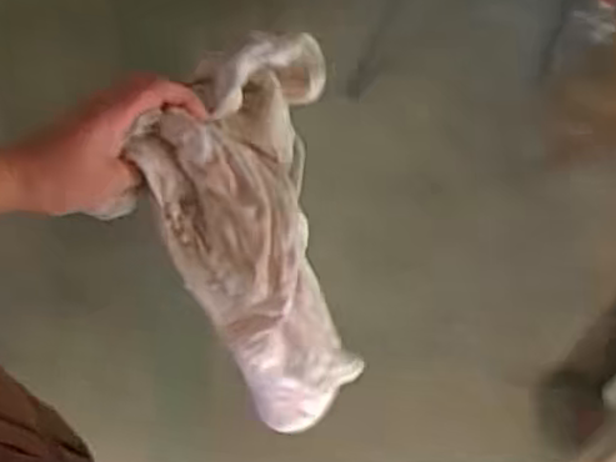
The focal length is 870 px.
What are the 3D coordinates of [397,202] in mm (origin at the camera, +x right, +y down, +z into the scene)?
(188, -59, 1816)

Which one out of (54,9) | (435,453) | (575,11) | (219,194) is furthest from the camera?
(54,9)

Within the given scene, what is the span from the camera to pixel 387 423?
1.588 m

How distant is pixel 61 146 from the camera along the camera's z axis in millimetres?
535

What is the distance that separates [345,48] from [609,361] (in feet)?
3.044

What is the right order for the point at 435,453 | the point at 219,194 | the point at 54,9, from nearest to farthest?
the point at 219,194 → the point at 435,453 → the point at 54,9

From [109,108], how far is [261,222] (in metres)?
0.120

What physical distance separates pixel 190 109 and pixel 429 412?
115.1 centimetres

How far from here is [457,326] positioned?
1682mm

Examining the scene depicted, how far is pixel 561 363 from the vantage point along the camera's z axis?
1.577m

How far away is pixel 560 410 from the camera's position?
4.996 ft

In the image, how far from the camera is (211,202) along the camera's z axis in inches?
22.08

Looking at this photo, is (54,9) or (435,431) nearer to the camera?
(435,431)

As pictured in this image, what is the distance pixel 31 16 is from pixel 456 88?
3.534ft

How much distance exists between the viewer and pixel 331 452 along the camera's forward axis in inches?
61.78

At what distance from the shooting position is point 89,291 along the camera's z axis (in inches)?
64.29

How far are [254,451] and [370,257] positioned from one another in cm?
45.1

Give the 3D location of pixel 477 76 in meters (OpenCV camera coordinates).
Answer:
(0.370, -0.336, 1.895)

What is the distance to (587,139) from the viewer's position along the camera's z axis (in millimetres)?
1808

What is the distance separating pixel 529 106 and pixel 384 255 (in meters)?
0.455

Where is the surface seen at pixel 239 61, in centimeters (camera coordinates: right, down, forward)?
(-4.4, -10.8, 55.1)

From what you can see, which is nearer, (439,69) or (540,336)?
(540,336)

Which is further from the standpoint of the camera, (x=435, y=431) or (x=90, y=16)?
(x=90, y=16)
